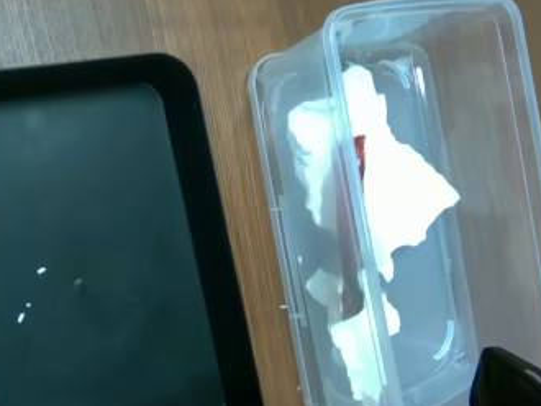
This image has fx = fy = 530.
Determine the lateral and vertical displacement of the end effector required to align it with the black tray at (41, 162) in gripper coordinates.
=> Shift 11.3 cm left and 6.3 cm down.
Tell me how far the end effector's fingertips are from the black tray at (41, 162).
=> Distance is 27.3 cm.
